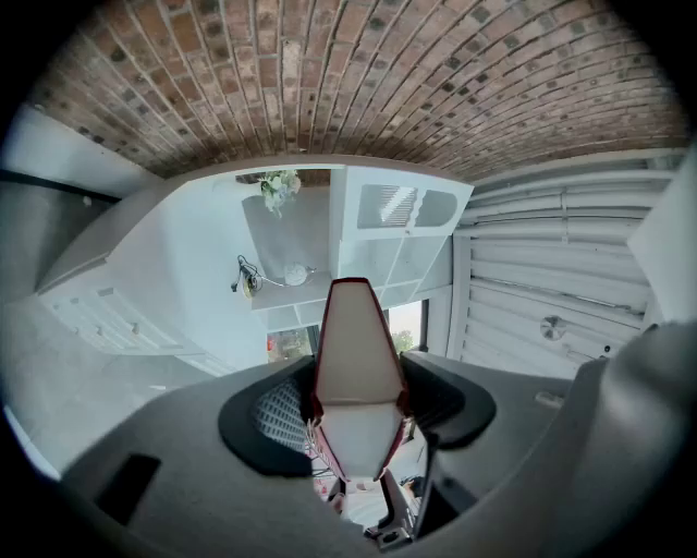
> Compare the depth of the book near column 357, row 364 and the spot at pixel column 438, row 167; which is closer to the camera?
the book near column 357, row 364
> Which one is closer to the lens, the spot at pixel column 354, row 337 or the spot at pixel column 485, row 170, in this image?
the spot at pixel column 354, row 337
> How far does the spot at pixel column 427, row 304 lie from the point of view of this shot (millimeters)? Roughly is fine.
roughly 2156 mm
> How far do you reckon the spot at pixel column 448, row 196 is from the book near column 357, row 364 (millimeters)? Roughly is fine.
roughly 835 mm
> The spot at pixel column 302, row 370 or the spot at pixel column 286, row 239: which one is nearer the camera?
the spot at pixel column 302, row 370
